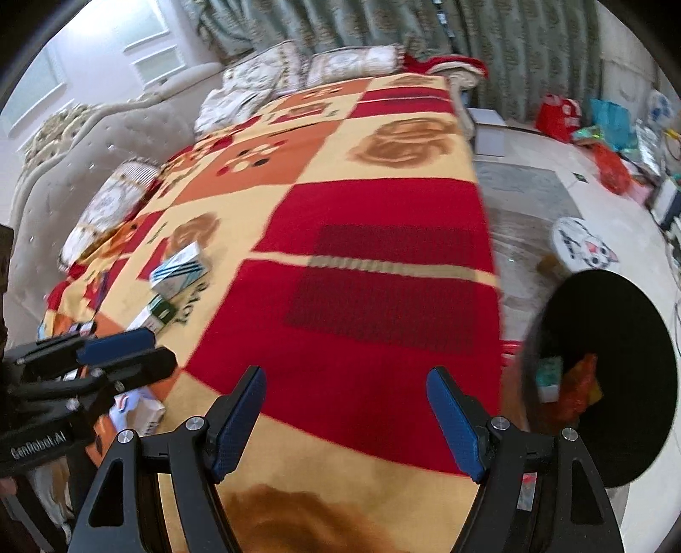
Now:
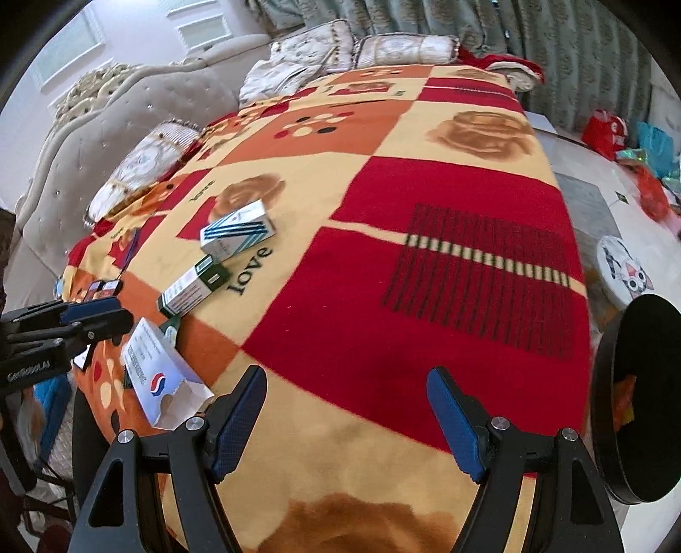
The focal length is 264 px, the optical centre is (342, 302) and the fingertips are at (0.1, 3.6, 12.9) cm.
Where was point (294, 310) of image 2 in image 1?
[221, 334]
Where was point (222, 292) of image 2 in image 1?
[171, 324]
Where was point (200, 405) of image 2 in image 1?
[152, 417]
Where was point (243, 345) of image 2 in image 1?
[185, 367]
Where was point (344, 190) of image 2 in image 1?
[265, 222]
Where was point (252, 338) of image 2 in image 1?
[191, 361]
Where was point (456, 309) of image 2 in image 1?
[351, 319]
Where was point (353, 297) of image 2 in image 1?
[264, 319]
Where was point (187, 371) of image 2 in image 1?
[143, 390]
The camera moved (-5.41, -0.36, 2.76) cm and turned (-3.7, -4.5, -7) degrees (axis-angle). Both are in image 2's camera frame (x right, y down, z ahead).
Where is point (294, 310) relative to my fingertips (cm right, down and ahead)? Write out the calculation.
Same point in image 1: (221, 334)
Lens distortion: too large to triangulate
Estimated depth: about 19.0 cm
Right of the camera = (x - centre x) * depth / focal length = (294 - 342) * 19.0 / 264 = -3.5 cm
Down from the camera = (y - centre y) * depth / focal length = (310 - 302) * 19.0 / 264 = 0.6 cm
Offset = (right, down, depth) - fingertips = (-3.5, 0.6, 19.0) - (0.1, 3.6, 12.9) = (-3.6, -3.0, 6.1) cm
Between the fingers? no
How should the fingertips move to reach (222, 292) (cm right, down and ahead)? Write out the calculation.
Same point in image 1: (171, 324)
Lens distortion: too large to triangulate
Estimated depth: about 22.3 cm
Right of the camera: about -11.0 cm
Down from the camera: about -1.0 cm
Offset = (right, down, depth) - fingertips = (-11.0, -1.0, 22.3) - (0.1, 3.6, 12.9) = (-11.1, -4.6, 9.4) cm
Between the fingers? no
